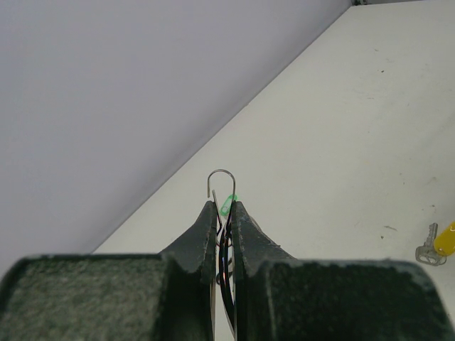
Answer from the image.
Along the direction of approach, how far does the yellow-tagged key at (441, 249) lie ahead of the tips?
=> Approximately 2.1 inches
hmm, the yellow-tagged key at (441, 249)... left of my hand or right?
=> Right
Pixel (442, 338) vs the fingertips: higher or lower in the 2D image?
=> Lower
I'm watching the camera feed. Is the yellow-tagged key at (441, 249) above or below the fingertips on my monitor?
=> Below
